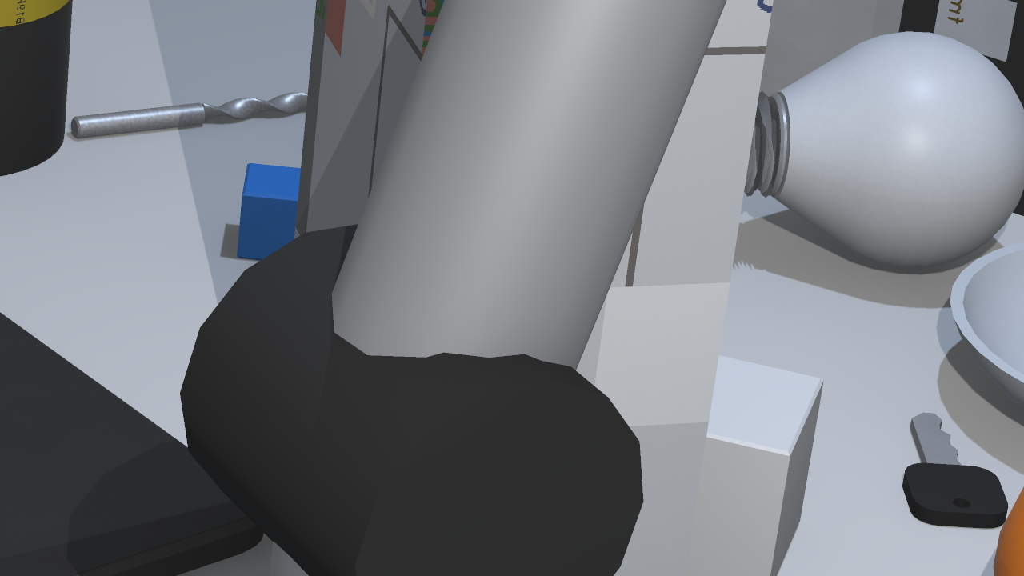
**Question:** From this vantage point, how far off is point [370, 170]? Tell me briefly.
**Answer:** 67.0 cm or so.

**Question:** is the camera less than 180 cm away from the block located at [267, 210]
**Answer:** Yes

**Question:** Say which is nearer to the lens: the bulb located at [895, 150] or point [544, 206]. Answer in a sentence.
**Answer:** It looks like point [544, 206] is nearer.

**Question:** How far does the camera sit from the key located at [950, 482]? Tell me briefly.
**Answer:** Looks like 79.6 cm.

